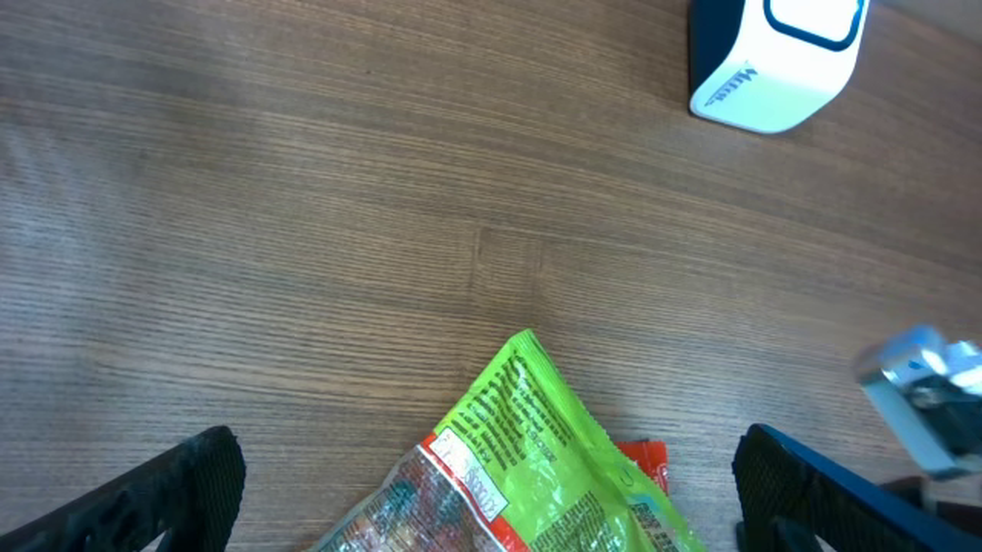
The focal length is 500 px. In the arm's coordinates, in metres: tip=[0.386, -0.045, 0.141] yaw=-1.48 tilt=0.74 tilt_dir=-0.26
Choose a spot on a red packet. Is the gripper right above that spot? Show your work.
Red packet: at (646, 451)
Where the gripper would land: (394, 418)
Gap right in the picture ≈ 0.137 m
Gap up in the picture ≈ -0.018 m
Picture right, in the arm's axes = (cos(yaw), sin(yaw)) = (cos(-1.48), sin(-1.48)) = (0.091, -0.996)
Picture up, in the arm's axes = (-sin(yaw), cos(yaw)) = (0.996, 0.091)
Move = gap right · picture right + gap up · picture up = 0.137 · (0.091, -0.996) + (-0.018) · (0.996, 0.091) = (-0.005, -0.138) m
Target = tip + move = (0.386, -0.045) + (-0.005, -0.138) = (0.381, -0.183) m
Length of the move = √((-0.005)² + (-0.138)²) = 0.138 m
Lined up (within 0.02 m)? 0.138 ≥ 0.02, so no
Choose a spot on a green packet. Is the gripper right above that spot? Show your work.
Green packet: at (516, 482)
Where the gripper would land: (394, 418)
Gap right in the picture ≈ 0.054 m
Gap up in the picture ≈ -0.028 m
Picture right, in the arm's axes = (cos(yaw), sin(yaw)) = (cos(-1.48), sin(-1.48)) = (0.091, -0.996)
Picture up, in the arm's axes = (-sin(yaw), cos(yaw)) = (0.996, 0.091)
Move = gap right · picture right + gap up · picture up = 0.054 · (0.091, -0.996) + (-0.028) · (0.996, 0.091) = (-0.023, -0.056) m
Target = tip + move = (0.386, -0.045) + (-0.023, -0.056) = (0.363, -0.101) m
Length of the move = √((-0.023)² + (-0.056)²) = 0.061 m
Lined up (within 0.02 m)? 0.061 ≥ 0.02, so no
